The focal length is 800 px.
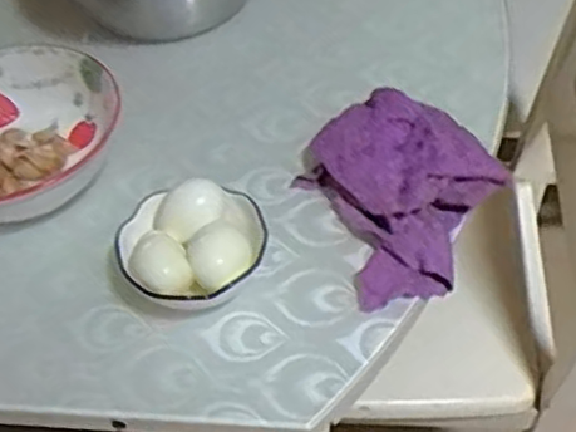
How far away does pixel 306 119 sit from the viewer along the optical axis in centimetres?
68.3

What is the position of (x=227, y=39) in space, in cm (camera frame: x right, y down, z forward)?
(-5.9, -17.1, 78.0)

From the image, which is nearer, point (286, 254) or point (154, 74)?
point (286, 254)

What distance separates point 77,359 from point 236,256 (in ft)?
0.43

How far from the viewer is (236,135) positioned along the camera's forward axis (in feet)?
2.23

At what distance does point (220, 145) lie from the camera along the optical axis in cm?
67.2

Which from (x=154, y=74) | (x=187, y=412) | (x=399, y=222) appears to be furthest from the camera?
(x=154, y=74)

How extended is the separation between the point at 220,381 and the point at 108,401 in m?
0.07

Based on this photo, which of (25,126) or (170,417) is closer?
(170,417)

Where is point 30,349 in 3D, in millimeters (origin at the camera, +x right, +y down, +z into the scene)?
(-177, 92, 546)

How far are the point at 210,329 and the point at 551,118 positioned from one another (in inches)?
25.46

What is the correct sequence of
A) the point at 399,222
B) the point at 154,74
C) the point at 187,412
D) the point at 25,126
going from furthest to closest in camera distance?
1. the point at 154,74
2. the point at 25,126
3. the point at 399,222
4. the point at 187,412

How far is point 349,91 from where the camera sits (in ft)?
2.31

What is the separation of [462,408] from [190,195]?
470 millimetres

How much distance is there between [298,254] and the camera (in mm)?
586

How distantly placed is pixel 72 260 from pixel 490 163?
1.055 feet

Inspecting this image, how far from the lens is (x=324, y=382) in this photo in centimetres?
51.7

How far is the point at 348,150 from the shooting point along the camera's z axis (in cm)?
61.3

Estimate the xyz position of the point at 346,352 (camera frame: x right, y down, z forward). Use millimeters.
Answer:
(39, 89, 529)

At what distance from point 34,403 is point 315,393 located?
0.18 m

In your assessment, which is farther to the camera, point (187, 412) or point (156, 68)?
point (156, 68)

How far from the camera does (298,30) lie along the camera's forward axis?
766mm

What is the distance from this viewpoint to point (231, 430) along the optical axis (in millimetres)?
506
